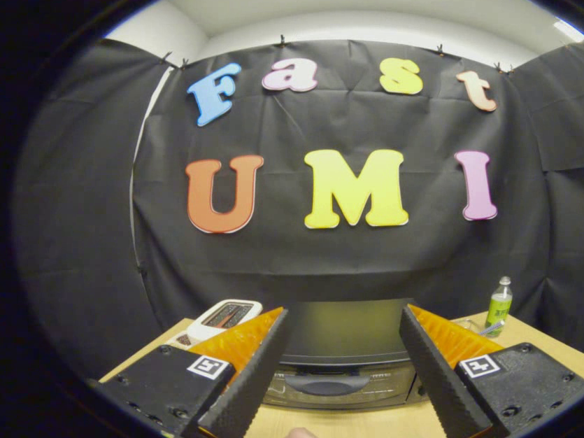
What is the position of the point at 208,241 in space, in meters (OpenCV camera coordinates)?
(-0.325, 0.093, 0.836)

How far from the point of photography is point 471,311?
0.64m

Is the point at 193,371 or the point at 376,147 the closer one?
the point at 193,371

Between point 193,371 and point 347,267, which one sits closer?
point 193,371

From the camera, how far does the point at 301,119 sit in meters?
0.87

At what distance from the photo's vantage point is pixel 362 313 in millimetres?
403

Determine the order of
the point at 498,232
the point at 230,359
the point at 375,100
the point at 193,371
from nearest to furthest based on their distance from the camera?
the point at 193,371, the point at 230,359, the point at 498,232, the point at 375,100

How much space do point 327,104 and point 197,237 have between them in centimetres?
80.1

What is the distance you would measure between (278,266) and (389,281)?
393 millimetres

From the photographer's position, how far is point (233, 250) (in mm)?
818

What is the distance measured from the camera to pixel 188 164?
910 millimetres

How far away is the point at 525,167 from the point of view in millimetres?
617

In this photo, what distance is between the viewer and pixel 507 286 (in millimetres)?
353

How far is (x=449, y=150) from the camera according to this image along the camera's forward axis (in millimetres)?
744

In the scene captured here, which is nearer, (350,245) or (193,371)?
(193,371)

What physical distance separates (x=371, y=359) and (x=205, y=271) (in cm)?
73.5

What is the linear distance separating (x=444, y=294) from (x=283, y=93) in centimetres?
118.2

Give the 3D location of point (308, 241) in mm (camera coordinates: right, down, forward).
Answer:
(56, 87, 786)

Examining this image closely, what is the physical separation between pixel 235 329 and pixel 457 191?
2.965ft

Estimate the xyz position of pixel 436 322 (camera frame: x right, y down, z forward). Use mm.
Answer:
(79, 69, 99)

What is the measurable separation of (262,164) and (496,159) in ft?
3.31

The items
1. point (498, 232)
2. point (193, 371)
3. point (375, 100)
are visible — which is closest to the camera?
point (193, 371)

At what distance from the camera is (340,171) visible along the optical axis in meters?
0.81
